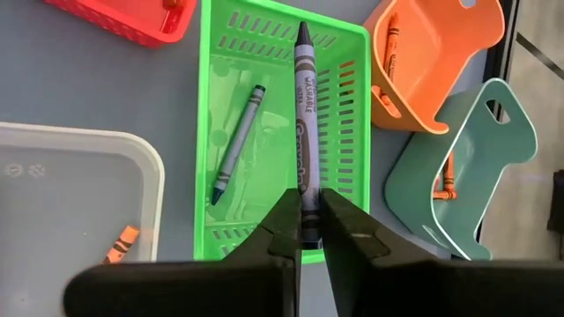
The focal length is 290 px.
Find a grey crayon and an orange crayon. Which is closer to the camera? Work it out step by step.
Grey crayon: pixel (238, 141), depth ≈ 20.2 cm
Orange crayon: pixel (128, 237), depth ≈ 17.2 cm
Depths: 17.2 < 20.2
Closer: orange crayon
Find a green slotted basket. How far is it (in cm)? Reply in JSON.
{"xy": [249, 26], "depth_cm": 17.6}
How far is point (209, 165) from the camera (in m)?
0.20
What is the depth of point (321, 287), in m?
0.24
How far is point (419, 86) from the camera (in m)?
0.28
